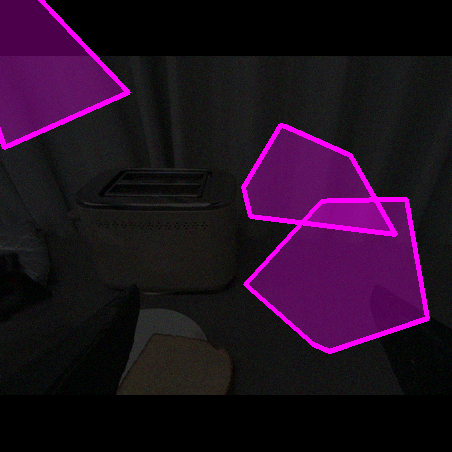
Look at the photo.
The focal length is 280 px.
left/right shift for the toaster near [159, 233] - left: 11 centimetres
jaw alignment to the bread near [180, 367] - left: 7 centimetres, down: 26 centimetres
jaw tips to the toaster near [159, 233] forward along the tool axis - 29 centimetres
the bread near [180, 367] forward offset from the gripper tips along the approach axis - 14 centimetres
